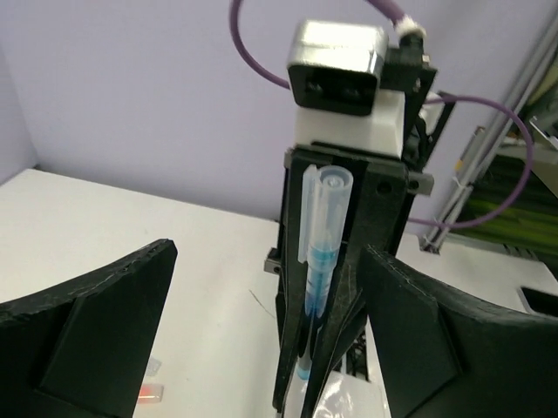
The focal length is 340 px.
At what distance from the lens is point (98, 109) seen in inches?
29.66

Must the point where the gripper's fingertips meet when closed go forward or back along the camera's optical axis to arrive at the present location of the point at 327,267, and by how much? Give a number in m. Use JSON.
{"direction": "back", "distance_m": 0.020}

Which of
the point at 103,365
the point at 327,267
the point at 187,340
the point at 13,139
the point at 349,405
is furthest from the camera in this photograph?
the point at 13,139

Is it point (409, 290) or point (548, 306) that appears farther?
point (548, 306)

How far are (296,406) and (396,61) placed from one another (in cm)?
43.8

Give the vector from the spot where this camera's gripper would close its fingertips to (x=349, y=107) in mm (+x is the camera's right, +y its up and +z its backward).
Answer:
(41, 69, -22)

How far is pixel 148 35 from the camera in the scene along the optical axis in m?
0.644

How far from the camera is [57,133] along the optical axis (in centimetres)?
80.9

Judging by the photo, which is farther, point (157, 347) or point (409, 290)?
point (157, 347)

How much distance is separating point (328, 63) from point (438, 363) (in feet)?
0.394

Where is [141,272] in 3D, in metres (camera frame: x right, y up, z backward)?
(-0.047, -0.021, -0.117)

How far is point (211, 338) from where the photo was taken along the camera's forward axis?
55.8 centimetres

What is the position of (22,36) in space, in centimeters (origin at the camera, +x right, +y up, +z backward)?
(-51.5, 35.3, -68.0)

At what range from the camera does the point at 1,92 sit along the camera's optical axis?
72.2 cm

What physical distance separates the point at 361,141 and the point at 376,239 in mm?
54

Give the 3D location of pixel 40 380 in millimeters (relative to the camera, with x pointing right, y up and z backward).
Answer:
(-48, -34, -69)

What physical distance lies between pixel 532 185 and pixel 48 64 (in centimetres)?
373.8

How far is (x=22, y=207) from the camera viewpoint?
72.3cm

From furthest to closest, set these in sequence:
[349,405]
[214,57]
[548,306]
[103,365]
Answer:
[548,306], [214,57], [349,405], [103,365]

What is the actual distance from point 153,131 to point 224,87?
0.664ft

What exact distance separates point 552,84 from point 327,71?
2.158ft

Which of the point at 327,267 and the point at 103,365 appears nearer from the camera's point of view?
the point at 103,365

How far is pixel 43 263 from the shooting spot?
2.035ft

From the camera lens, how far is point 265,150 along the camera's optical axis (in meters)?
0.755

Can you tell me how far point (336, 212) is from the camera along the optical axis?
0.364 ft

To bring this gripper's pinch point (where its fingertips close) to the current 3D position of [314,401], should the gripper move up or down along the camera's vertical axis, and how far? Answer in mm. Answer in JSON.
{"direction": "down", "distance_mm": 69}

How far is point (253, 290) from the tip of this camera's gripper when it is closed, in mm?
517
